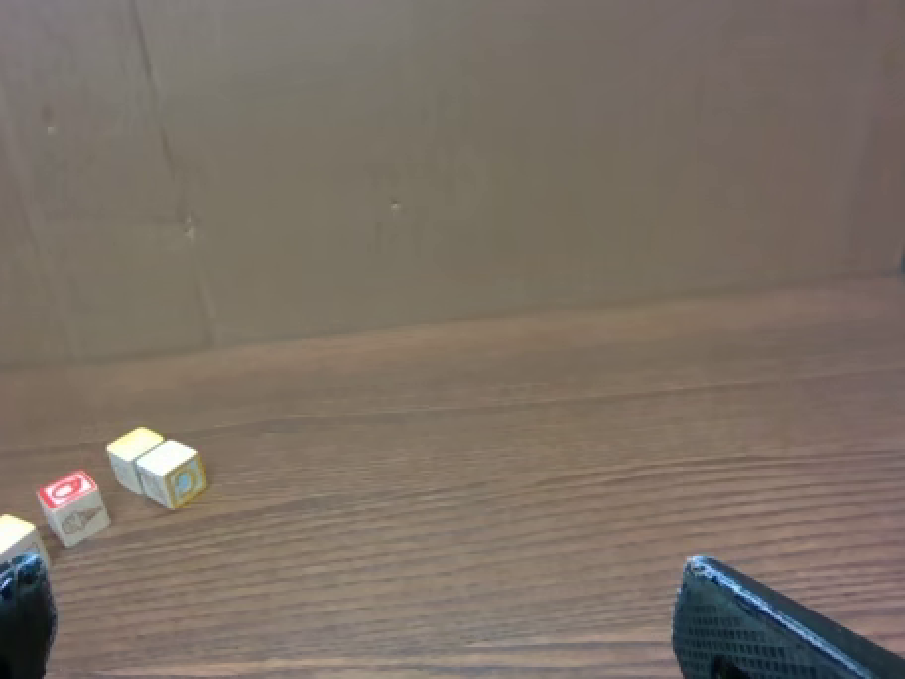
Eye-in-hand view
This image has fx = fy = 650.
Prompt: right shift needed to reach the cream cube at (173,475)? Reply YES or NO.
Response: NO

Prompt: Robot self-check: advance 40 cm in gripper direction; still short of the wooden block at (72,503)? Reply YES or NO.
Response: NO

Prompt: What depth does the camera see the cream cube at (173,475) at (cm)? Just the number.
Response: 41.2

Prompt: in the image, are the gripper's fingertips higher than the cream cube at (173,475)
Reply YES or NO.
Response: NO

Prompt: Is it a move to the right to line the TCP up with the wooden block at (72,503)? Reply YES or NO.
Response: NO

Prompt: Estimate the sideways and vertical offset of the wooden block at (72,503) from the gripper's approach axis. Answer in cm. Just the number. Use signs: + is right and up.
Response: [-17.6, -17.3]

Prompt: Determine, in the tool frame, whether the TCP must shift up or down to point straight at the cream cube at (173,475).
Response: down

